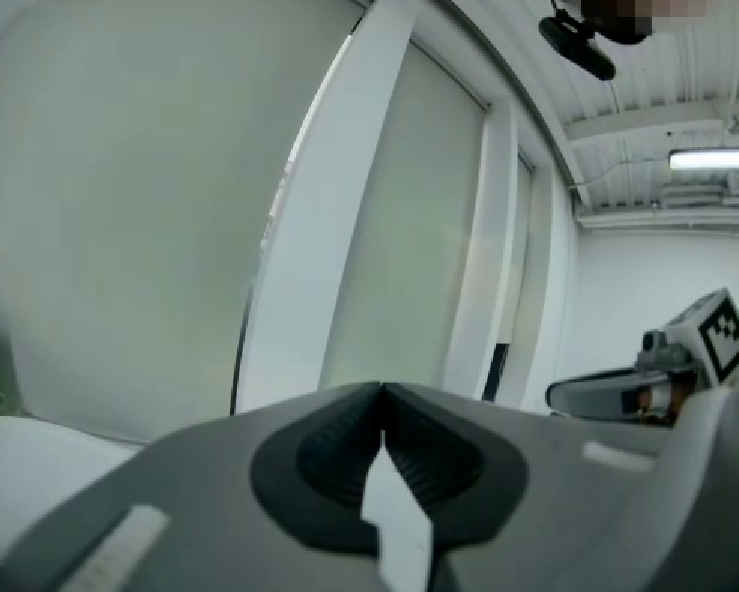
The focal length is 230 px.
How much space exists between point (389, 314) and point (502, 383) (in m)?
1.529

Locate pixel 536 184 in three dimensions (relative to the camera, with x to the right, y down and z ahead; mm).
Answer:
(1640, -1066, 1722)

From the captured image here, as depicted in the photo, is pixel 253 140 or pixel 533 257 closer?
pixel 253 140

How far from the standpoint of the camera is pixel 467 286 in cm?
124.9

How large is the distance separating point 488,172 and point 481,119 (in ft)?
1.544

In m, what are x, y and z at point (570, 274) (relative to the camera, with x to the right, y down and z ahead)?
(2.360, -0.208, 2.113)

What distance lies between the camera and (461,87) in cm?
108.6

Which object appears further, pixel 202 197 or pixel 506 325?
pixel 506 325

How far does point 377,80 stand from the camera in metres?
0.609

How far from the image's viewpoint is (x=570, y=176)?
1.839m

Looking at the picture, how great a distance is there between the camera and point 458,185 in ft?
3.765

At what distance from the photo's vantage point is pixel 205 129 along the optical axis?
49.6 centimetres

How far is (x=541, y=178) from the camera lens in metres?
1.687

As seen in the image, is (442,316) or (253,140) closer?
(253,140)

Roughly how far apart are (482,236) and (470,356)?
2.298 ft

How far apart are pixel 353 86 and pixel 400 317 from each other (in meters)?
0.942

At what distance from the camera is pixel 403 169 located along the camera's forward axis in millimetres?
925

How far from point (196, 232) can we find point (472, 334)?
4.330 ft

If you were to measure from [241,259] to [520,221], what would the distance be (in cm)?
206.8

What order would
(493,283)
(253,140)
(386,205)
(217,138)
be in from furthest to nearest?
(493,283)
(386,205)
(253,140)
(217,138)

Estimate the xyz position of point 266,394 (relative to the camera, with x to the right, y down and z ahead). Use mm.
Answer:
(-284, 276, 579)

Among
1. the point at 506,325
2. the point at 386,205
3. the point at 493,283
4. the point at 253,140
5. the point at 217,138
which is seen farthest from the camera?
the point at 506,325

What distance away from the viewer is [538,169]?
170.5cm
